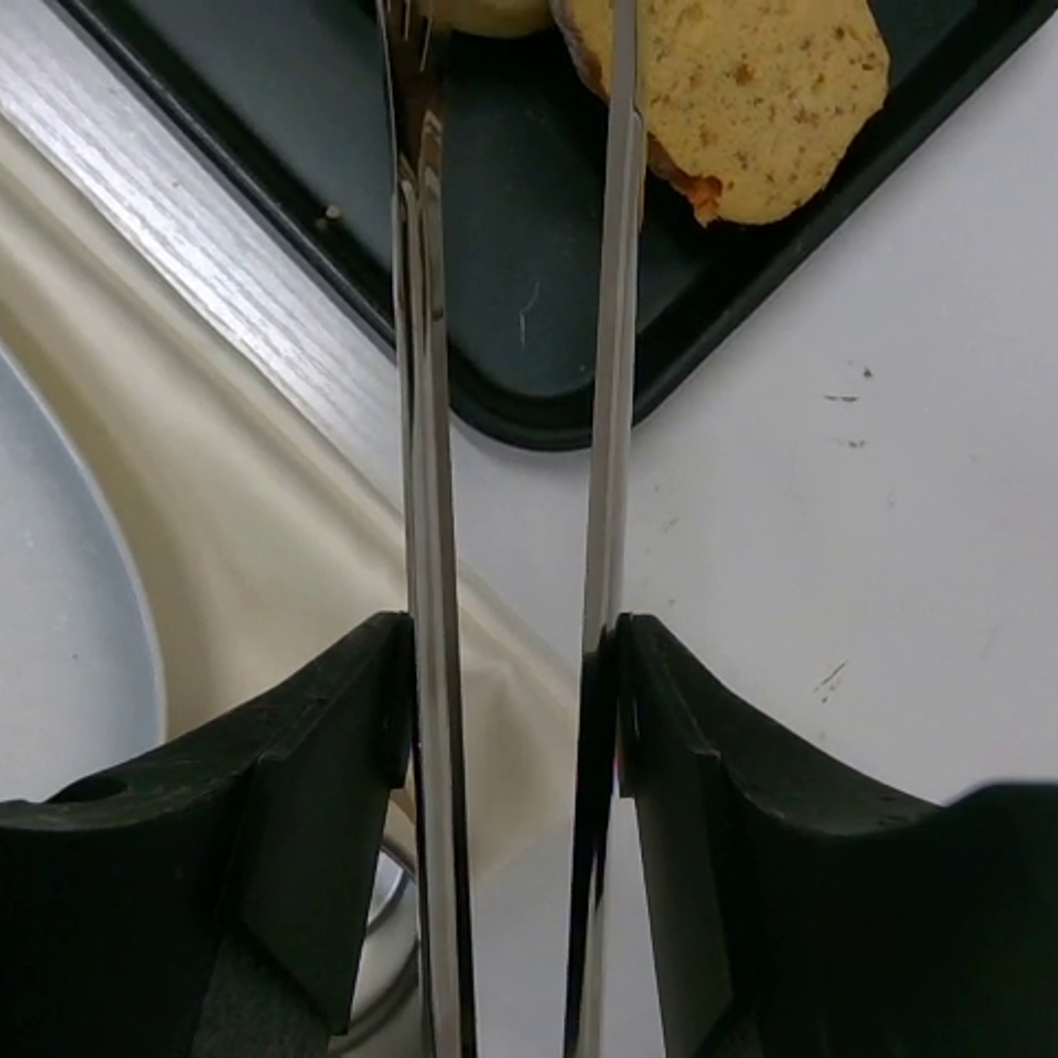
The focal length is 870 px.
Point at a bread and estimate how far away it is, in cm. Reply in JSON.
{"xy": [763, 89], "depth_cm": 22.2}
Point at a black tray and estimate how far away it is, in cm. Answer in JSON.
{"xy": [270, 82], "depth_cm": 23.1}
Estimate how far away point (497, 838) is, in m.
0.23
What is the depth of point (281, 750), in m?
0.09
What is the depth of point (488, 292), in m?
0.24
